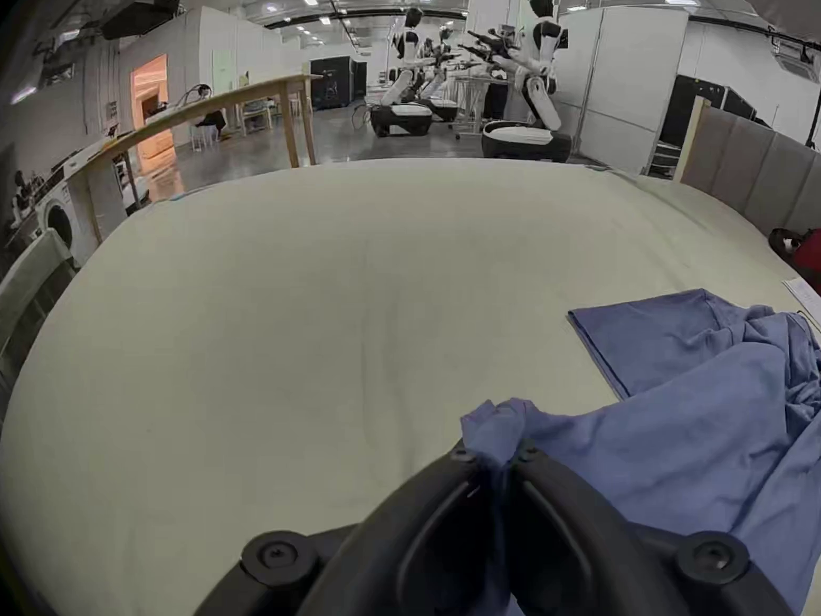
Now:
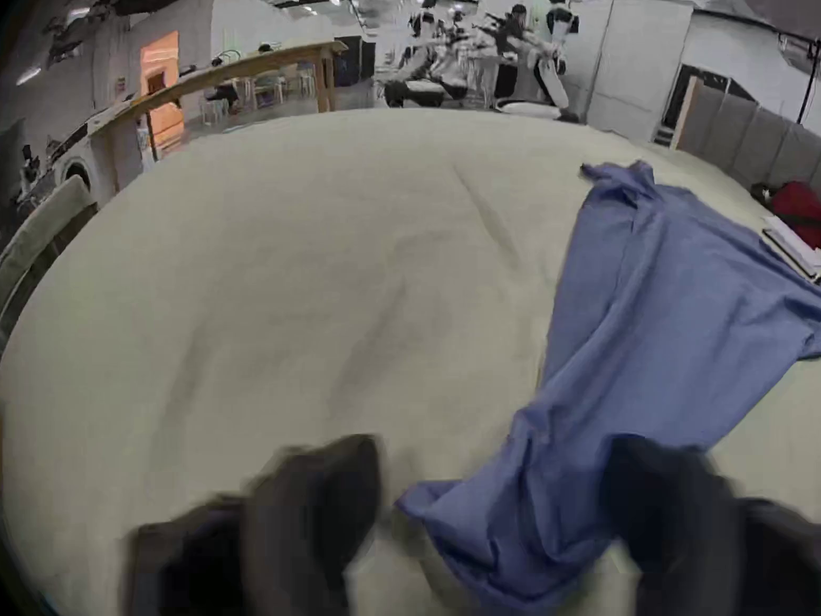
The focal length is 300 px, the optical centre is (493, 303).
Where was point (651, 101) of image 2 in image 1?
[648, 119]
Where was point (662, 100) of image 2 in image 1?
[659, 116]
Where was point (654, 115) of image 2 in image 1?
[650, 134]
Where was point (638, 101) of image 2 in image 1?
[634, 119]
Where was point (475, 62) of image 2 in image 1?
[464, 82]
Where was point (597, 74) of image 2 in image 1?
[589, 90]
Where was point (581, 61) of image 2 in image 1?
[572, 77]
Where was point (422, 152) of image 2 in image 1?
[331, 287]
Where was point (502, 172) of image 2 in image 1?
[430, 338]
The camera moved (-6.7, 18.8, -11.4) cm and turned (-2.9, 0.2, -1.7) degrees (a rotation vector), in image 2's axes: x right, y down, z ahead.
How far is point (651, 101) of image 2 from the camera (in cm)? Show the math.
In image 1: (648, 119)
Lens distortion: too large to triangulate
Depth by eye: about 213.4 cm
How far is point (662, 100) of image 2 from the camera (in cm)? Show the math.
In image 1: (659, 116)
Lens distortion: too large to triangulate
Depth by eye: about 202.9 cm
